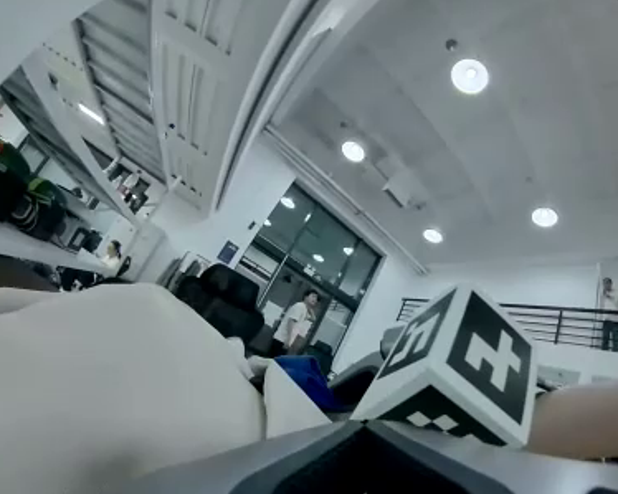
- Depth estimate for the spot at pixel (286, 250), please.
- About 623 cm
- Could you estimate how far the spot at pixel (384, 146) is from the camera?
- About 558 cm
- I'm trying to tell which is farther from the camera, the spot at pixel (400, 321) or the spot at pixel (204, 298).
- The spot at pixel (400, 321)
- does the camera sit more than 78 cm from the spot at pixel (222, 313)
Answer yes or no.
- Yes
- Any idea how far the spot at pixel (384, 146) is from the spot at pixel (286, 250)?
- About 338 cm
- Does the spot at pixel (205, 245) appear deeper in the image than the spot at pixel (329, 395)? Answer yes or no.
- Yes
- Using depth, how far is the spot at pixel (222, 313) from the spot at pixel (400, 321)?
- About 602 cm
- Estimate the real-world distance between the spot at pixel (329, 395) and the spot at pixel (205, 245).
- About 554 cm
